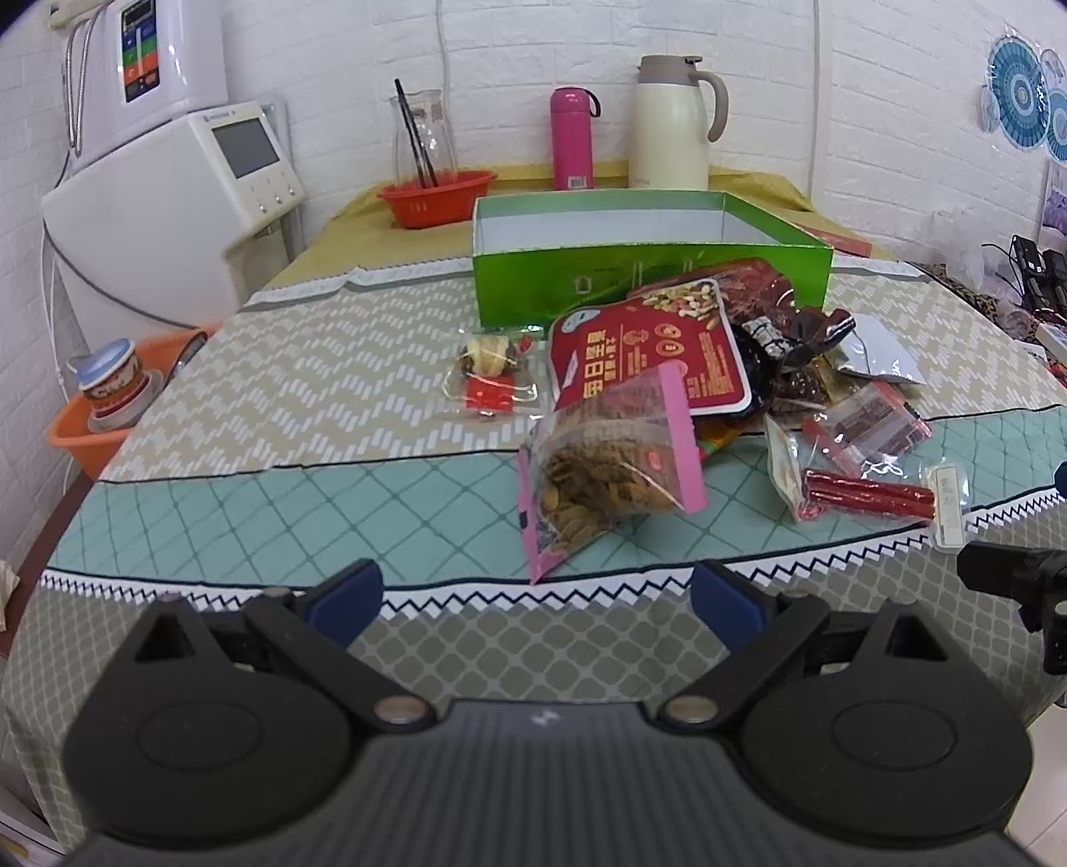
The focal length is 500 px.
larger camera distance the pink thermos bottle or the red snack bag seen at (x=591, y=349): The pink thermos bottle.
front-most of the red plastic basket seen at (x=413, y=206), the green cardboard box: The green cardboard box.
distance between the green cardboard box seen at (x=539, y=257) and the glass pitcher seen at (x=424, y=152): 0.462 meters.
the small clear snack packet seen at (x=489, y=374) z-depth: 0.291 meters.
